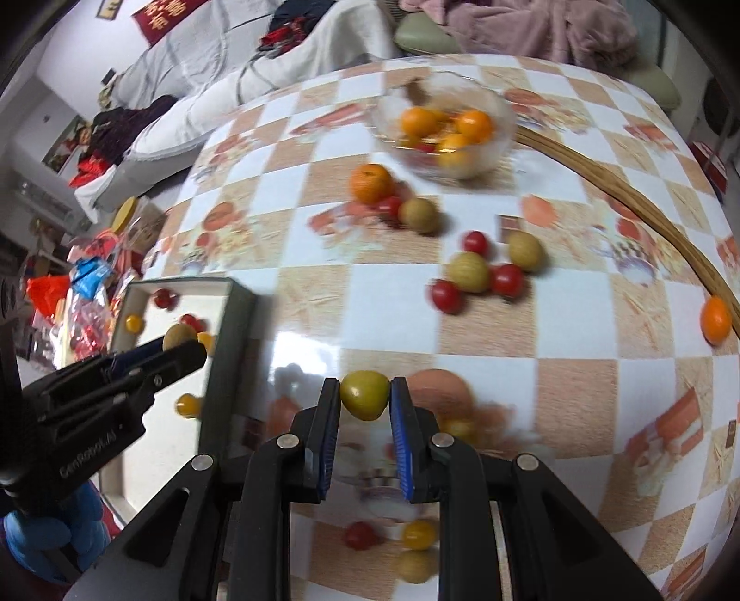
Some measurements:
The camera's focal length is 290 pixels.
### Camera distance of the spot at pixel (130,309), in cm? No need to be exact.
about 27cm

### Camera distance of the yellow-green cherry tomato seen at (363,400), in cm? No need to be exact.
about 11cm

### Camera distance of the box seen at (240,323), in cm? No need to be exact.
about 21cm

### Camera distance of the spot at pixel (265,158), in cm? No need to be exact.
about 30cm

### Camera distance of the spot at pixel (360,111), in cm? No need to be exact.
about 28cm

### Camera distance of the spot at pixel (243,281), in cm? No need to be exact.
about 24cm

